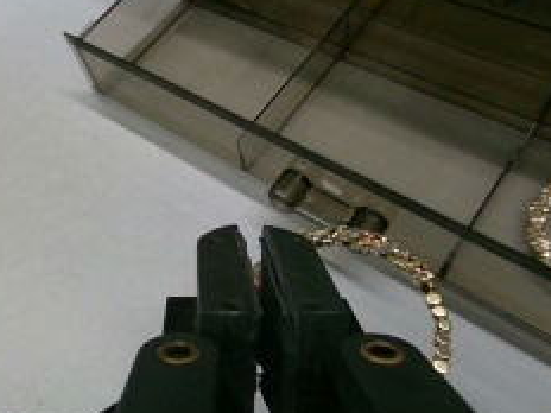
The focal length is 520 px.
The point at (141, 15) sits 0.203 m from the camera.
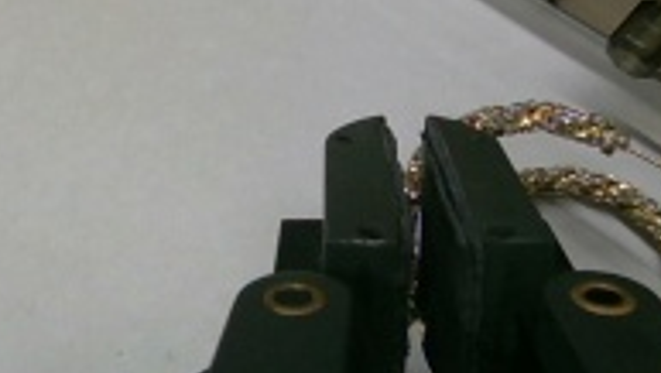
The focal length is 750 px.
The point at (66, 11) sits 0.169 m from the camera.
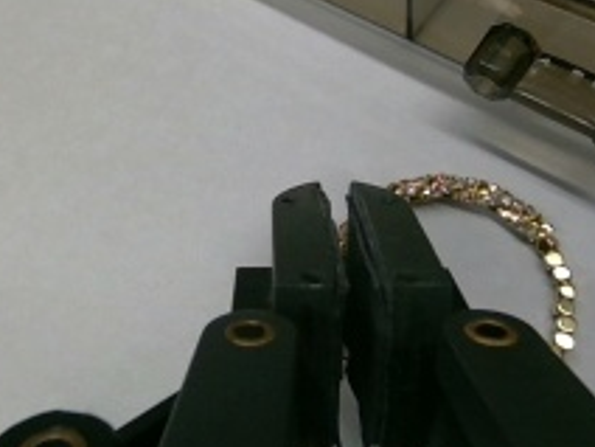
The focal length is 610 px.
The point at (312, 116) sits 0.130 m from the camera.
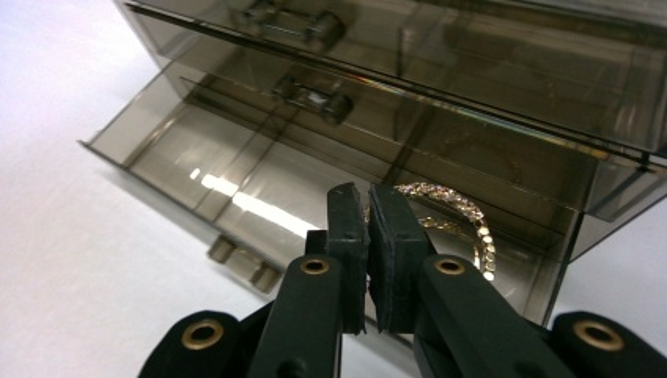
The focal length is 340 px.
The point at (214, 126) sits 0.210 m from the camera.
